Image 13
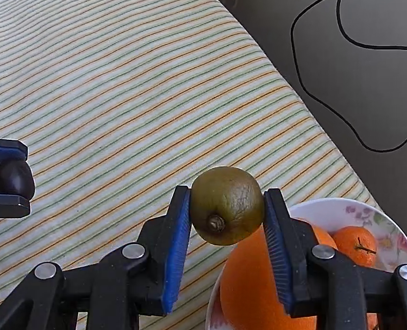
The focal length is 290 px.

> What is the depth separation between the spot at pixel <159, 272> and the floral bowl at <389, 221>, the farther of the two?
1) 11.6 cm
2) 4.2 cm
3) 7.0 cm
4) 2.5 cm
1
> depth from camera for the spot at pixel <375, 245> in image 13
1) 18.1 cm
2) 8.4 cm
1
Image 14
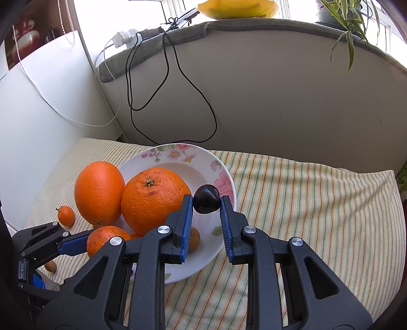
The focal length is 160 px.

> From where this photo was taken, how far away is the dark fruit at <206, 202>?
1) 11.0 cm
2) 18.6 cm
1
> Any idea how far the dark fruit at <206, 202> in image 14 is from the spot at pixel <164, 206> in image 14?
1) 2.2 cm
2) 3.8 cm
2
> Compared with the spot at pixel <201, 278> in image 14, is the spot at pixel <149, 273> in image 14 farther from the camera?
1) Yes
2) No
2
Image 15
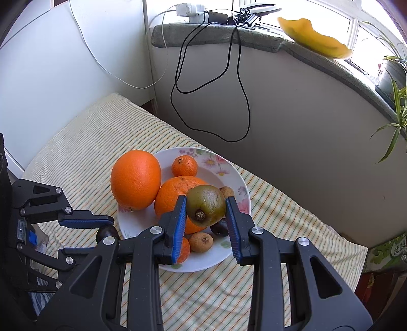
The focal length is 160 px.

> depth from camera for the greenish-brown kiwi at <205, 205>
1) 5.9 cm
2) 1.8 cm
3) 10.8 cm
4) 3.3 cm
3
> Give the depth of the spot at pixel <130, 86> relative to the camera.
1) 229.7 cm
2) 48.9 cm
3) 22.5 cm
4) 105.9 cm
2
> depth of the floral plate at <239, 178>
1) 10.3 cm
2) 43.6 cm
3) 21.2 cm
3
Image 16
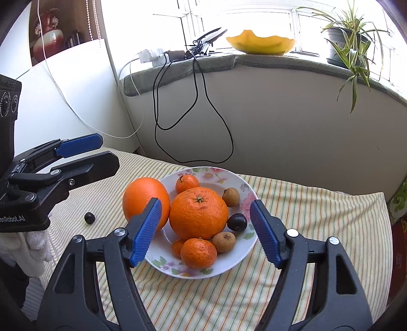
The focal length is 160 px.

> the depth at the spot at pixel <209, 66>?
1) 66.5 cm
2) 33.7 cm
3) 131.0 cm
2
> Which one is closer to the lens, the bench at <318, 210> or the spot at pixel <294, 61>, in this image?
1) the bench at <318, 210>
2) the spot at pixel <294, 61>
1
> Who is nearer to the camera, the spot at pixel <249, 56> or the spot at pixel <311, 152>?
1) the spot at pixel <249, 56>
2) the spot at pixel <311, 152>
1
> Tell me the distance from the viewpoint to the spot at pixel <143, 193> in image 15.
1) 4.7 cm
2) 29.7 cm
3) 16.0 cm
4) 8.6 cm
3
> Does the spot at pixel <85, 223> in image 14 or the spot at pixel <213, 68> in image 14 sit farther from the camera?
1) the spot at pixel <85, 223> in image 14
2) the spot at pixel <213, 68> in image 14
2
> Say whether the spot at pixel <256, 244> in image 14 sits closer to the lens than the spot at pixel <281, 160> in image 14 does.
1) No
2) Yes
2
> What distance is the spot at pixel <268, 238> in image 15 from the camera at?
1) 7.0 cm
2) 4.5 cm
1
